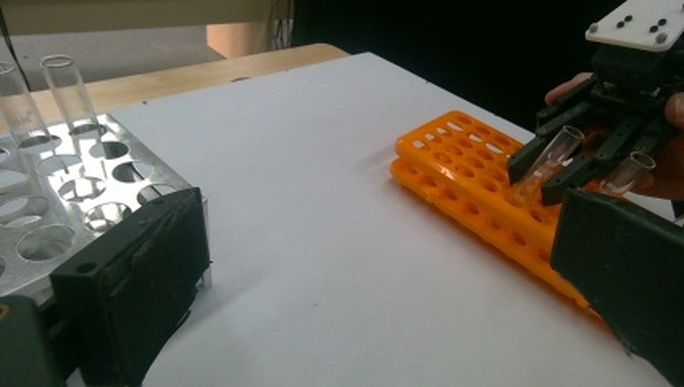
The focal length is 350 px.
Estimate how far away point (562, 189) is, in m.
0.26
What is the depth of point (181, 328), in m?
0.20
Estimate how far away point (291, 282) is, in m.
0.24
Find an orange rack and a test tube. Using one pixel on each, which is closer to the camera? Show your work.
Orange rack: pixel (454, 150), depth ~ 32.9 cm
Test tube: pixel (567, 141), depth ~ 24.9 cm
Comparison: 24.9 < 32.9
Closer: test tube
